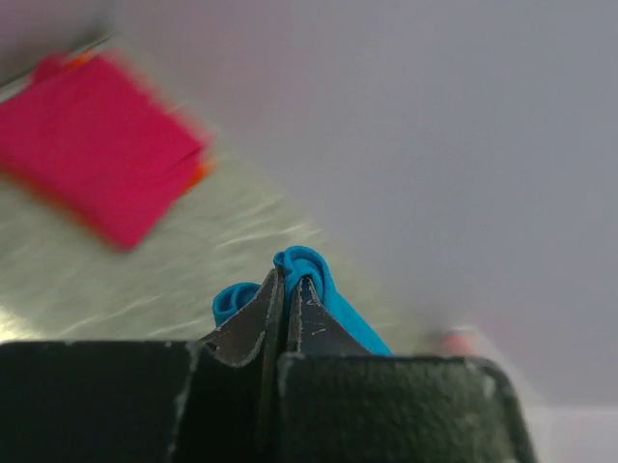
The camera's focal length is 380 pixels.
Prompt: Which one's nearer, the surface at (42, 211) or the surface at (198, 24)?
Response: the surface at (42, 211)

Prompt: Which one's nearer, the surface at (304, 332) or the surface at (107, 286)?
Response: the surface at (304, 332)

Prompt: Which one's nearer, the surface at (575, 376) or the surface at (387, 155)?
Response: the surface at (387, 155)

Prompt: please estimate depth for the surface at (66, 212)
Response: 45.6 cm

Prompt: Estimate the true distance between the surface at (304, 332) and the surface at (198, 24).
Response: 60.0 cm

